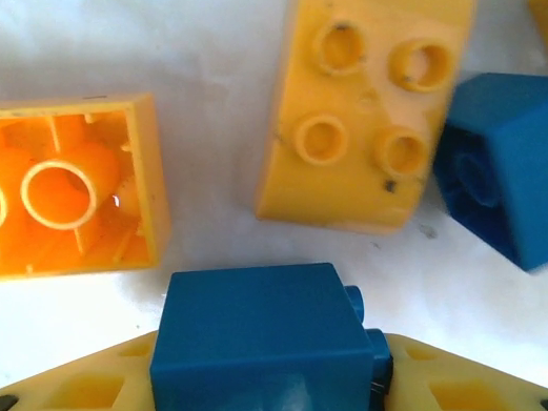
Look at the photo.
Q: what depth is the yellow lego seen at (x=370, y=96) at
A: 75 millimetres
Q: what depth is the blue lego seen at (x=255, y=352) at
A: 73 millimetres
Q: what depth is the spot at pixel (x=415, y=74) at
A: 75 millimetres
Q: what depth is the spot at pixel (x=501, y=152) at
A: 70 millimetres
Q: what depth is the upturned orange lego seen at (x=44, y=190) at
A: 76 millimetres
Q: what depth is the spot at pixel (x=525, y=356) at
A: 128 millimetres
